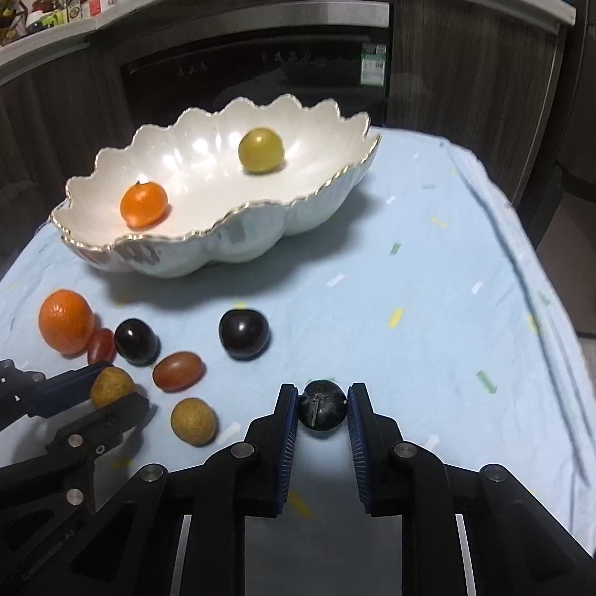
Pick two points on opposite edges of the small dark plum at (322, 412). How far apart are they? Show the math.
True size ≈ 2.3 cm
Edges: (322, 379), (322, 432)
Apparent size = 432 − 379 = 53 px
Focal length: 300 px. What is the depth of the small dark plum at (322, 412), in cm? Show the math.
Distance = focal length × true size / apparent size = 300 × 2.3 / 53 = 13.0 cm
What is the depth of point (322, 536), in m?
0.103
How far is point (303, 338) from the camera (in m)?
0.168
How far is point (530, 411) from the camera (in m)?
0.129
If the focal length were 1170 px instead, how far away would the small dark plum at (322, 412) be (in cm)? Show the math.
Distance = focal length × true size / apparent size = 1170 × 2.3 / 53 = 50.8 cm
